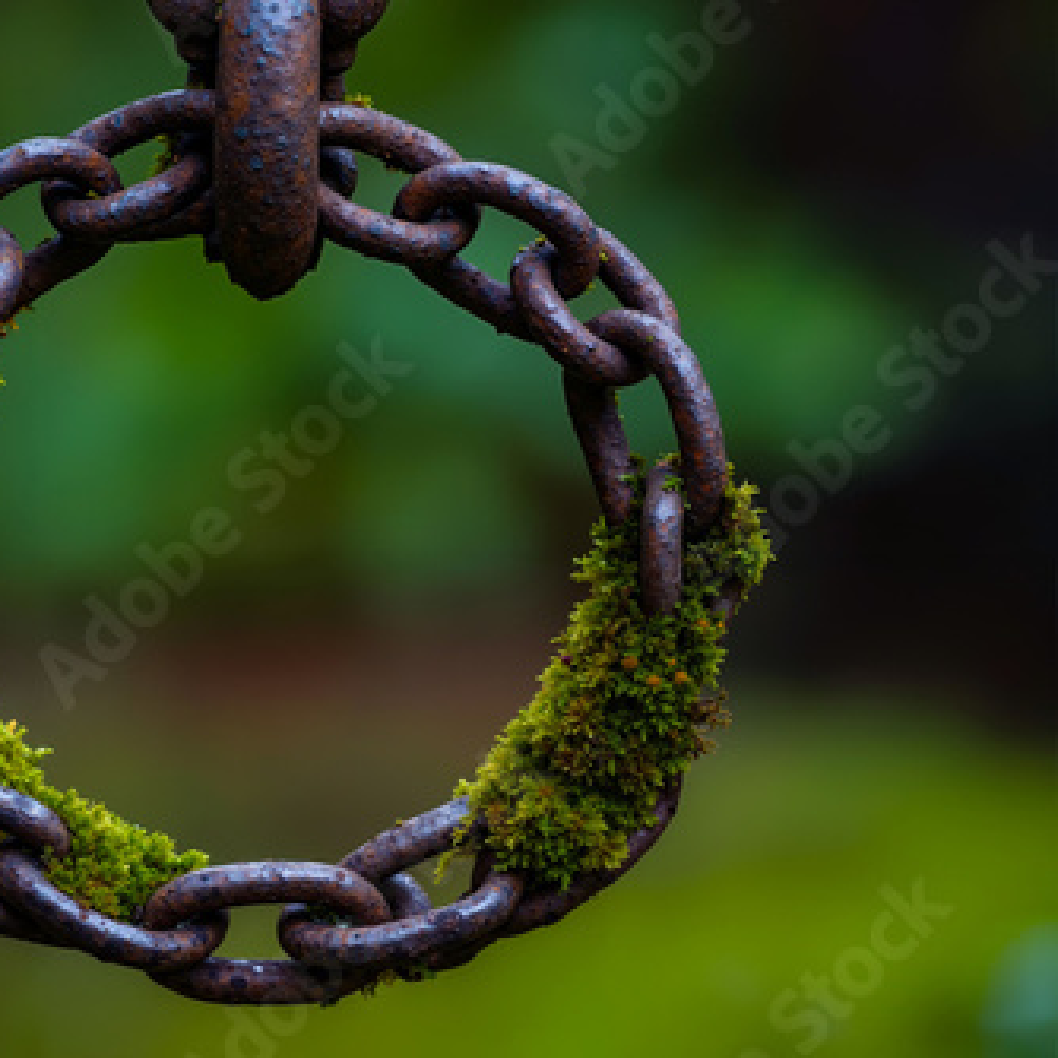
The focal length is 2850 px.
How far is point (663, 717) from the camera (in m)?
0.544
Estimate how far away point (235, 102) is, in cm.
51.8
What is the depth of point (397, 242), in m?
0.528
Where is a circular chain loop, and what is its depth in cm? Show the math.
Pixel: (194, 201)
Edge pixels: (118, 961), (375, 1)
Size in the image = sqrt((375 - 118)^2 + (961 - 1)^2) = 994 px
Actual size: about 18.5 cm
Depth = focal length * actual size / size in the image = 2850 * 18.5 / 994 = 53.0 cm
